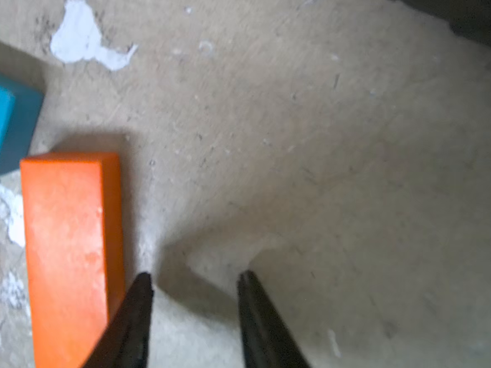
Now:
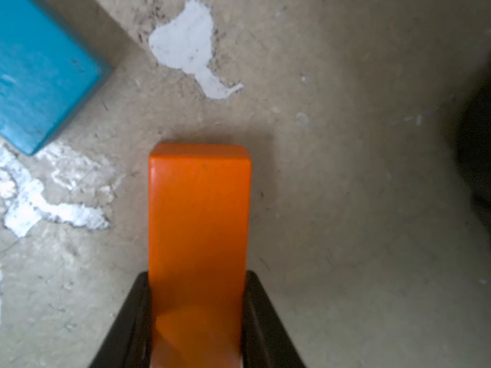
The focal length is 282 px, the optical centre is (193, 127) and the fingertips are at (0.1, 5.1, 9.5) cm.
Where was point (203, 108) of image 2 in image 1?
[113, 81]
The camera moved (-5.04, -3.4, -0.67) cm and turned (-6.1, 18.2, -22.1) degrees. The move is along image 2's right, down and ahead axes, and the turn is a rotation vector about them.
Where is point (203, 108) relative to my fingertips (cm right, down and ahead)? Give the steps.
In image 1: (113, 81)
Lens distortion: small
Corrected for the turn = (113, 81) rotated by (6.1, -18.2, 22.1) degrees = (36, -10)
Disparity in x = 36 - 203 = -167 px
Pixels from centre = 36 - 193 = -157 px
Depth = (focal length * move right - pixels from centre * move ahead) / disparity = (282 * (-5.04) - (-157) * (-0.67)) / (-167) = (-1421.28 - 105.19) / (-167) = -1526.47 / (-167) = 9.1 cm
Right of the camera = (x - centre x) * depth / focal length = (203 - 193) * 9.1 / 282 = 0.3 cm
Down from the camera = (y - centre y) * depth / focal length = (108 - 127) * 9.1 / 282 = -0.6 cm
From the fingertips = (right, down, depth) - fingertips = (0.3, -0.6, 9.1) - (0.1, 5.1, 9.5) = (0.2, -5.7, -0.4) cm
Between the fingers? no
